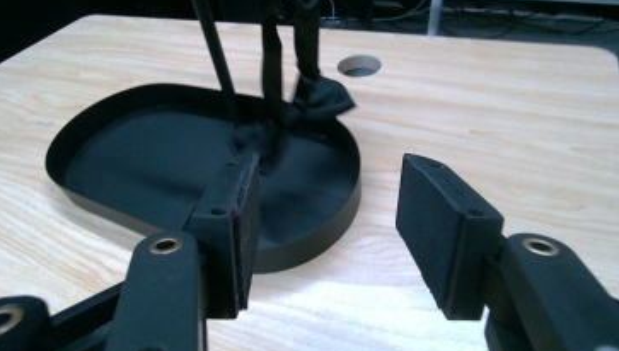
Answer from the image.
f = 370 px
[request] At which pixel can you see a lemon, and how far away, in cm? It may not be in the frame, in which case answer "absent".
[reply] absent
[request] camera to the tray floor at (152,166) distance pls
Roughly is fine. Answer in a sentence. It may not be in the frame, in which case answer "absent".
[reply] Measured from the camera, the tray floor at (152,166) is 34 centimeters away.
